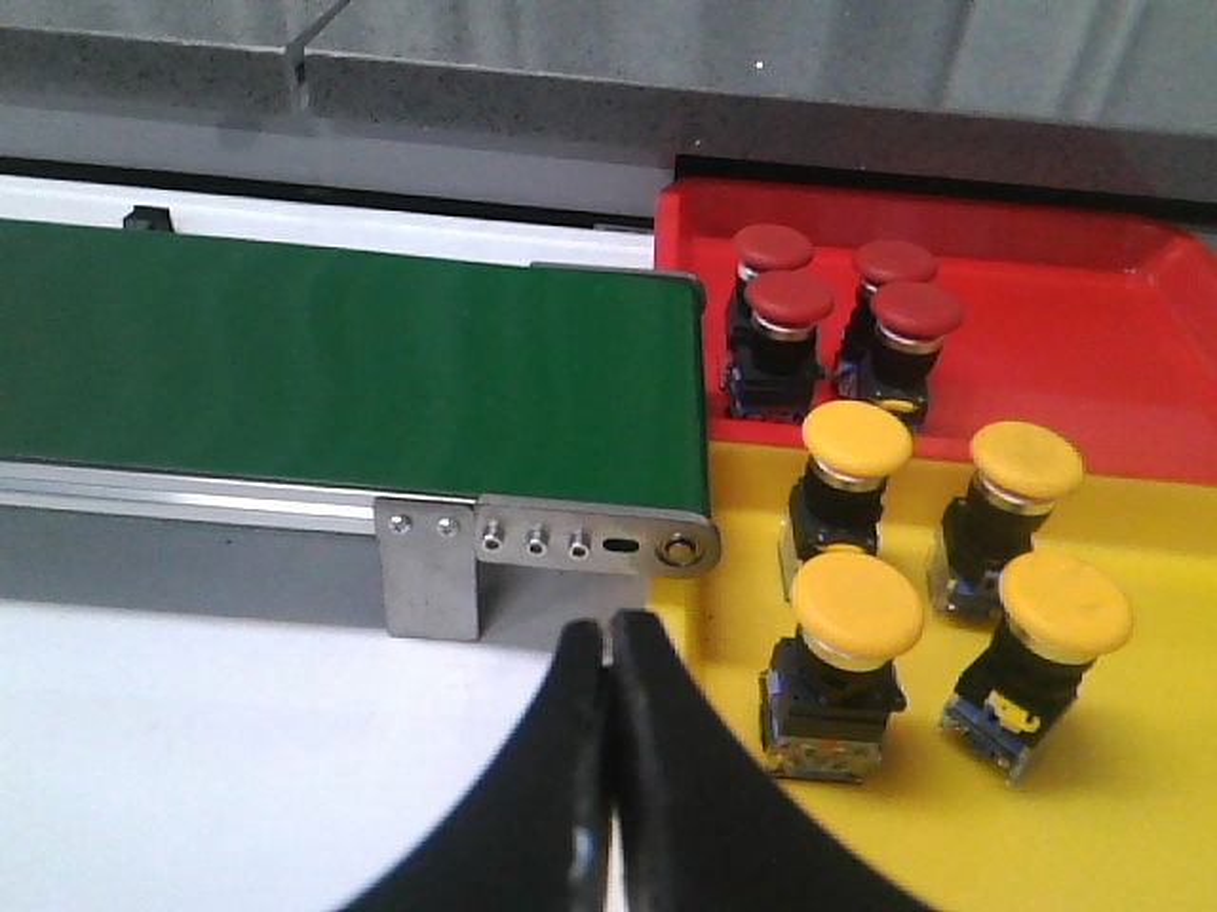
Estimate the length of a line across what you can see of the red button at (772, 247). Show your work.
True span ≈ 3.5 cm
Endpoints: (736, 247), (812, 247)
Span in pixels = 812 − 736 = 76 px
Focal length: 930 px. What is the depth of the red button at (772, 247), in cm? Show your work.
Distance from the camera = focal length × true span / span in pixels = 930 × 3.5 / 76 = 42.8 cm
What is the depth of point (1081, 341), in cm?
52.5
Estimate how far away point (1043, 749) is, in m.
0.312
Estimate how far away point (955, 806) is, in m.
0.305
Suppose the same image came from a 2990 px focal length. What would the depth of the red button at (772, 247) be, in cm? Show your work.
Distance from the camera = focal length × true span / span in pixels = 2990 × 3.5 / 76 = 137.7 cm
